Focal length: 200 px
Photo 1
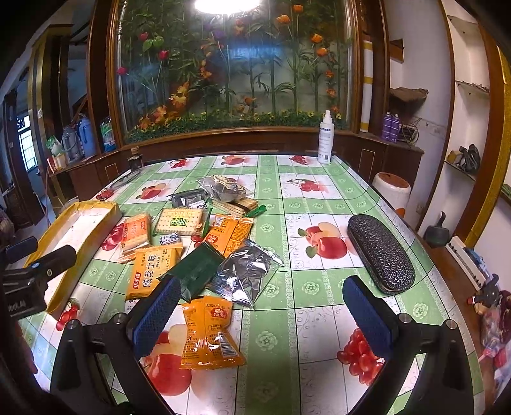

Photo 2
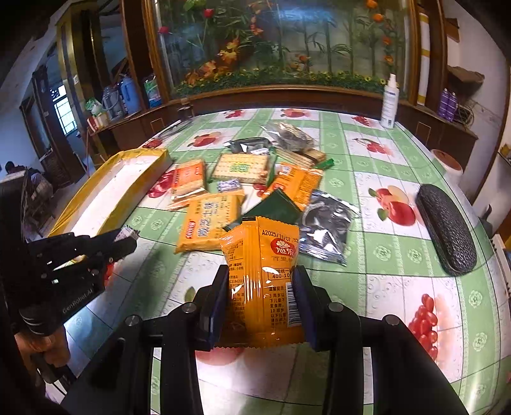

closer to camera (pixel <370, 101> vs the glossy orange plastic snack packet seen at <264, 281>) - the glossy orange plastic snack packet seen at <264, 281>
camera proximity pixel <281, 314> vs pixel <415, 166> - pixel <281, 314>
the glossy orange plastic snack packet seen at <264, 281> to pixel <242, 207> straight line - 174 mm
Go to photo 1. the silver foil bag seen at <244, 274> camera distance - 225 mm
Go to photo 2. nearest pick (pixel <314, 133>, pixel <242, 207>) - pixel <242, 207>
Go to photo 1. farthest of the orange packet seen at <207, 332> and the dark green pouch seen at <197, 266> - the dark green pouch
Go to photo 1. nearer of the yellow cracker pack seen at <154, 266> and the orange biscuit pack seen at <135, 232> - the yellow cracker pack
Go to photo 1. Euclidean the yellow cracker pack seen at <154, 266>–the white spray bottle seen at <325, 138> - 558 mm
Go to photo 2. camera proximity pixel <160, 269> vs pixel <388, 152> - pixel <160, 269>
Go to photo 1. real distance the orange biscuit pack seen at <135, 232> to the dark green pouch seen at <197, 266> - 154 mm
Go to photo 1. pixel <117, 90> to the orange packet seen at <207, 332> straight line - 1700 mm
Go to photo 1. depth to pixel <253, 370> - 152 mm
